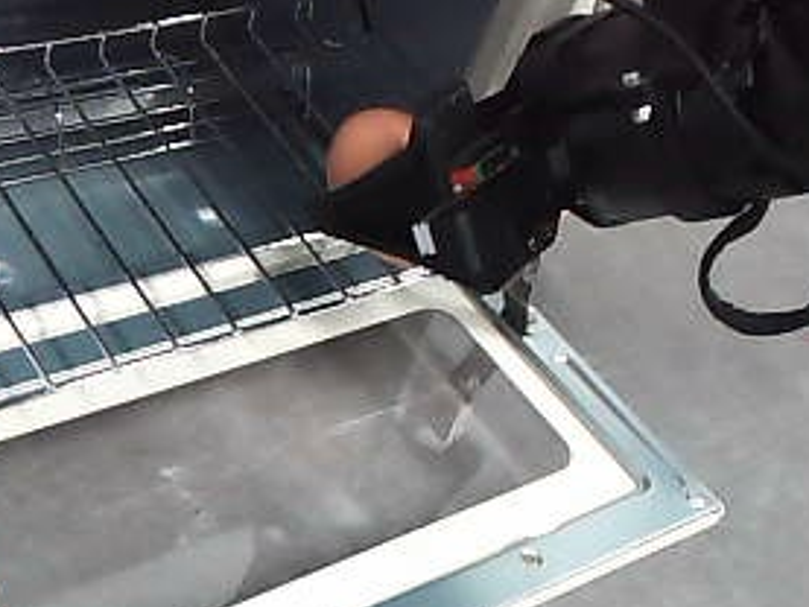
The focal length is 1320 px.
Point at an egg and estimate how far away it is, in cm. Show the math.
Location: (366, 135)
Edge pixels: (328, 164), (404, 114)
Size in the image = sqrt((404 - 328)**2 + (164 - 114)**2) = 91 px
True size ~ 3.3 cm
Depth = focal length * true size / size in the image = 1320 * 3.3 / 91 = 47.9 cm
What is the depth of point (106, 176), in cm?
55.9
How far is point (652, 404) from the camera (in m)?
0.577
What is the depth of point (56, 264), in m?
0.524
